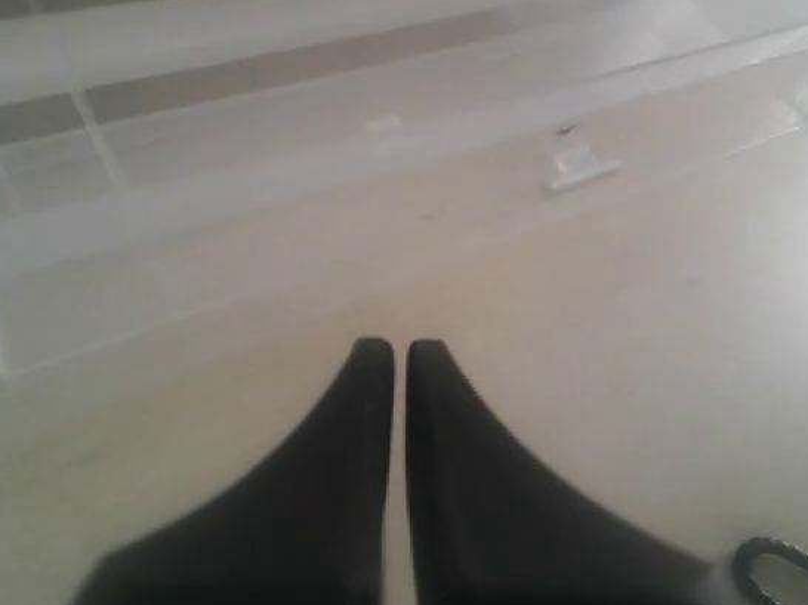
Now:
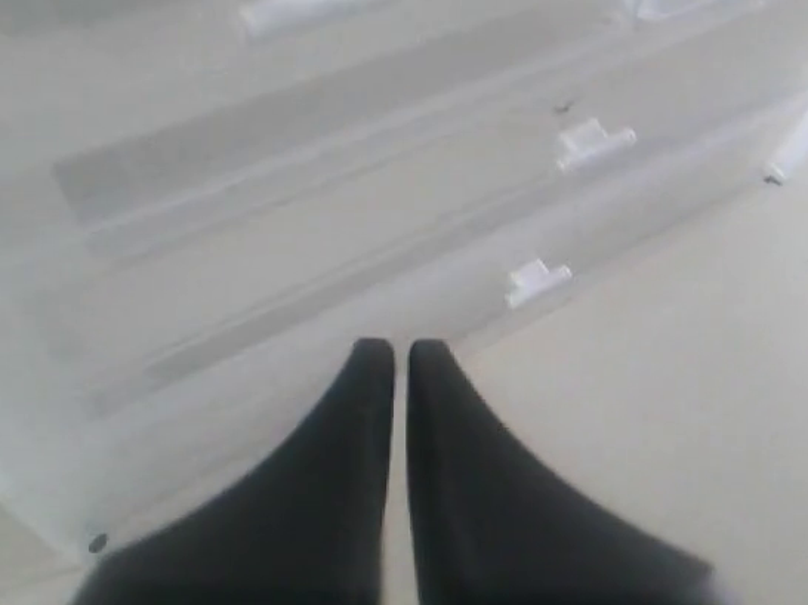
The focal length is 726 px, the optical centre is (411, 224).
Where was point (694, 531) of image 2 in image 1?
[500, 370]
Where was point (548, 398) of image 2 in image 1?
[389, 255]
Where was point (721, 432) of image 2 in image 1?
[534, 298]
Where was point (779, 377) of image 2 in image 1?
[589, 262]
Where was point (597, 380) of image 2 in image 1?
[435, 246]
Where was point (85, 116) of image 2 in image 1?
out of view
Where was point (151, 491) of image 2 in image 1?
out of view
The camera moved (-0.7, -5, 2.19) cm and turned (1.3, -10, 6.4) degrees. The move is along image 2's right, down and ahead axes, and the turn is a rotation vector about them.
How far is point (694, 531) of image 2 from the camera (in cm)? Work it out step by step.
Same point in image 1: (500, 370)
Lens distortion: small
Corrected for the turn = (500, 370) rotated by (-1.3, 10, -6.4) degrees = (651, 375)
Parallax in y = 375 - 531 = -156 px
Pixels from centre = 375 - 224 = 151 px
Depth = (focal length * move down - pixels from centre * move ahead) / parallax = (726 * (-5) - 151 * 2.19) / (-156) = (-3630 - 330.69) / (-156) = -3960.69 / (-156) = 25.4 cm
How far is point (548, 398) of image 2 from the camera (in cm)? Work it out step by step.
Same point in image 1: (389, 255)
Lens distortion: small
Corrected for the turn = (389, 255) rotated by (-1.3, 10, -6.4) degrees = (521, 267)
Parallax in y = 267 - 398 = -131 px
Pixels from centre = 267 - 224 = 43 px
Depth = (focal length * move down - pixels from centre * move ahead) / parallax = (726 * (-5) - 43 * 2.19) / (-131) = (-3630 - 94.17) / (-131) = -3724.17 / (-131) = 28.4 cm
